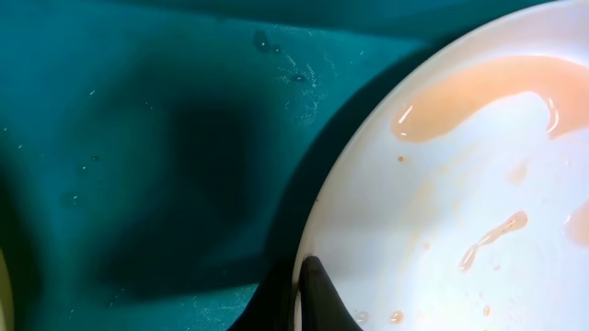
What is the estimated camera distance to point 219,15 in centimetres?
8.2

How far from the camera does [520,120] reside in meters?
0.104

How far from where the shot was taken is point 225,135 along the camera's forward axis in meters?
0.088

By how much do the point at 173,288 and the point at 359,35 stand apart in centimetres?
9.7

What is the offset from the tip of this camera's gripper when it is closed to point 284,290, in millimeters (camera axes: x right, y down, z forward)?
(-2, -3, -22)

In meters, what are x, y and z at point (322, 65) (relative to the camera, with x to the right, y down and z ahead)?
(0.008, -0.030, 0.090)

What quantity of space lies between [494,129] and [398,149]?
0.037m

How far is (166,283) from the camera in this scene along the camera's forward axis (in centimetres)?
9.2

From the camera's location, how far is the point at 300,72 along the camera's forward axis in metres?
0.089

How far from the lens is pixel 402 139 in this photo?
0.095m

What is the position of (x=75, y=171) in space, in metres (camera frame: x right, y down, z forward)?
(-0.061, 0.001, 0.082)

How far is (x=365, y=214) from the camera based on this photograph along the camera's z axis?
9.8 centimetres

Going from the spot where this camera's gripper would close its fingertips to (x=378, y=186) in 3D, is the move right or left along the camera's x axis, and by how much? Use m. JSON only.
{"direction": "right", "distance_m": 0.028}

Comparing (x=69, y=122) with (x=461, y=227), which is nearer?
(x=69, y=122)

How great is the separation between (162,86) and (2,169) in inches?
1.85

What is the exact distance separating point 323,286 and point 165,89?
67 mm

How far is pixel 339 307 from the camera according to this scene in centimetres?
6.3

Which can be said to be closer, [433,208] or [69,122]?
[69,122]

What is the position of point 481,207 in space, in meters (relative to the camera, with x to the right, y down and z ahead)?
(0.068, 0.015, 0.109)

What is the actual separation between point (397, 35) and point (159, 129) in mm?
77

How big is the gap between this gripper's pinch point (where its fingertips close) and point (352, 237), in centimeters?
2.2

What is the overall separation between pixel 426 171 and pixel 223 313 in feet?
0.271

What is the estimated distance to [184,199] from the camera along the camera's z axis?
0.089m
